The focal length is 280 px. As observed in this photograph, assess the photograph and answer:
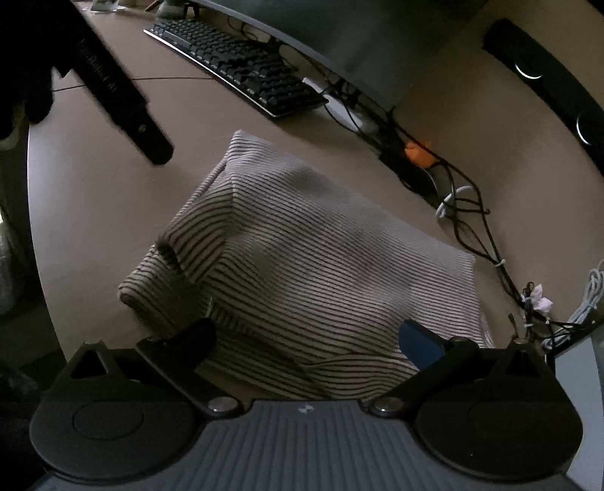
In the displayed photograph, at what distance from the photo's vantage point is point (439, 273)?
0.815ft

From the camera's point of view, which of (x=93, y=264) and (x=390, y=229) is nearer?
(x=93, y=264)

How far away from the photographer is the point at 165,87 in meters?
0.292

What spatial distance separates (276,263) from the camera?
169mm

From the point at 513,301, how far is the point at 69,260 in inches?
23.52

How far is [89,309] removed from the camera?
0.416 feet

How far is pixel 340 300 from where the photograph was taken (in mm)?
175

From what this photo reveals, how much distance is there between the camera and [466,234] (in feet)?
1.463

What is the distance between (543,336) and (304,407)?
0.564 metres

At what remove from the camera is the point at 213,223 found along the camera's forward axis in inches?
6.10

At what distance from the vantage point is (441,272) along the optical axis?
0.250 m

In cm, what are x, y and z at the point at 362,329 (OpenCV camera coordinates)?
(3.4, 4.5, 16.8)

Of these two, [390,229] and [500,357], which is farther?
[390,229]

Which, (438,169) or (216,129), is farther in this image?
(438,169)

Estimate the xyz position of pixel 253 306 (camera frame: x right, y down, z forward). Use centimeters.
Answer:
(-2.9, 2.7, 15.0)

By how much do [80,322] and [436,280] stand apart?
281 mm

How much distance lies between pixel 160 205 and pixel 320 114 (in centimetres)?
37.2
